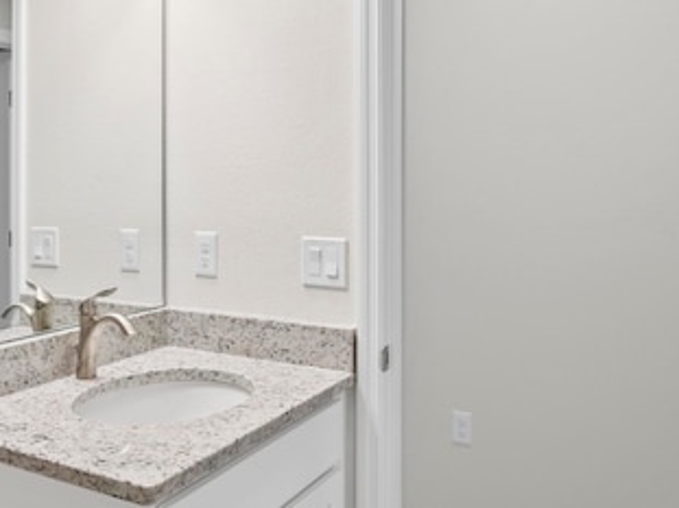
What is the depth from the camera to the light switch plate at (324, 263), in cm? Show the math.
Opposite edges: (324, 237), (324, 289)
True span parallel to the image plane ≈ 12.4 cm
Span in the image = 289 - 237 = 52 px
Focal length ≈ 700 px
Depth = focal length * true span / span in the image = 700 * 12.4 / 52 = 166.9 cm
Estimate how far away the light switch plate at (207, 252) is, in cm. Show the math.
Opposite edges: (206, 230), (206, 278)
True span parallel to the image plane ≈ 12.6 cm
Span in the image = 278 - 230 = 48 px
Depth = focal length * true span / span in the image = 700 * 12.6 / 48 = 183.8 cm
